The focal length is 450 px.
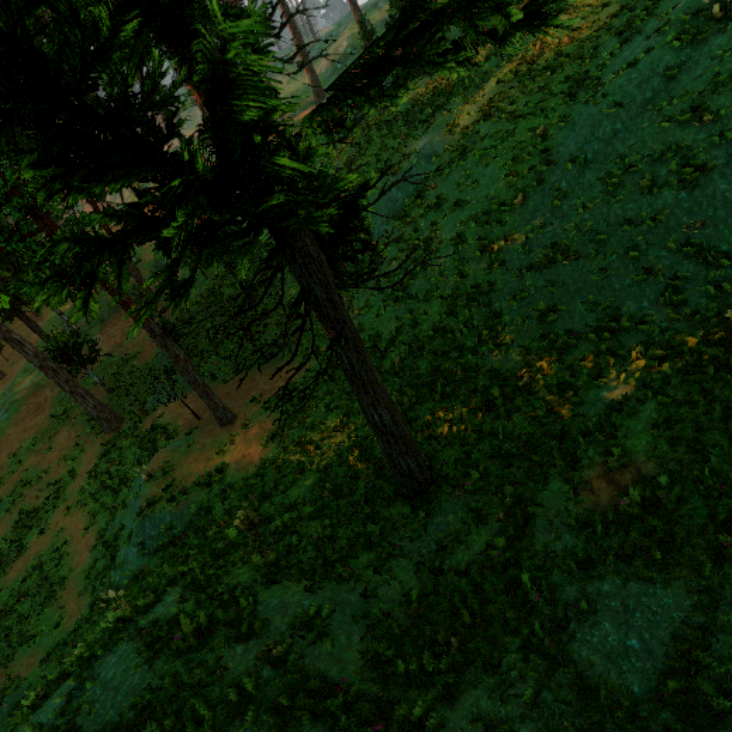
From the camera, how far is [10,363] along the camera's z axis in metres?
49.8

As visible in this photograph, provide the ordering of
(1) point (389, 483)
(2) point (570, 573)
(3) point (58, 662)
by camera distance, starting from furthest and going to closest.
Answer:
(3) point (58, 662), (1) point (389, 483), (2) point (570, 573)

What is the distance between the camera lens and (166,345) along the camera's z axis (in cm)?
1925

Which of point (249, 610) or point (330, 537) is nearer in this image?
point (249, 610)

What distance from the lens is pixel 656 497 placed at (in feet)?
24.9

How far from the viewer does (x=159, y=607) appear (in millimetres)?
10359

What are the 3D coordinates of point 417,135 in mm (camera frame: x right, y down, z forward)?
(2916, -12647, 25119)

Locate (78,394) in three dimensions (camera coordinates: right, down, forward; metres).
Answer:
(-16.96, 1.78, 27.79)

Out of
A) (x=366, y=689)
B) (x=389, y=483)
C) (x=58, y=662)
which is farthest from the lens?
(x=58, y=662)

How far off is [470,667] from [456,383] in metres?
8.51

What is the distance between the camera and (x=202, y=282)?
38061mm

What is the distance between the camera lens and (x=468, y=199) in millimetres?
18563

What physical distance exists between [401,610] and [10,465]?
32.2m

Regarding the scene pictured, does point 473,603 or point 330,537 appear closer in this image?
point 473,603

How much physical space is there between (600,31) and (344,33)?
5900 centimetres

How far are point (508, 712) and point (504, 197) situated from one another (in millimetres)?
15878

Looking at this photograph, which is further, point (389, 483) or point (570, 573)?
point (389, 483)

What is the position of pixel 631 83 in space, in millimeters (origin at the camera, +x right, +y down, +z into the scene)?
(8244, -8708, 13720)

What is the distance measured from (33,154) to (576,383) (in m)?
11.2

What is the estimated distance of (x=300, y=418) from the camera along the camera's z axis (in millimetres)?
18075

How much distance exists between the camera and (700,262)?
1051 centimetres

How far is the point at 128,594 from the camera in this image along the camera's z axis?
1622 centimetres

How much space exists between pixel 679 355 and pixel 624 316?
7.22 feet
